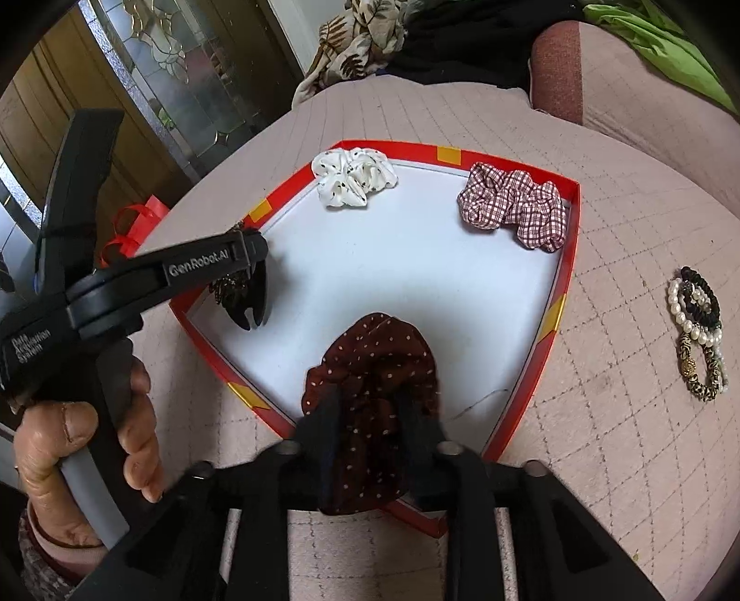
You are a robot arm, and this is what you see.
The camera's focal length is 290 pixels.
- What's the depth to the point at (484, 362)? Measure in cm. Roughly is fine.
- Looks like 15 cm.
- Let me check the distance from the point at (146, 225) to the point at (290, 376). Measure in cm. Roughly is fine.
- roughly 82 cm
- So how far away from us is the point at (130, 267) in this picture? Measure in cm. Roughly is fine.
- Around 7 cm.
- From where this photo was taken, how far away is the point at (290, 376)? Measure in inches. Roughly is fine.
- It's 7 in away.
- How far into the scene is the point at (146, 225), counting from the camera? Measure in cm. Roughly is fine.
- Close to 64 cm.
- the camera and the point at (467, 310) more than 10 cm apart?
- Yes.
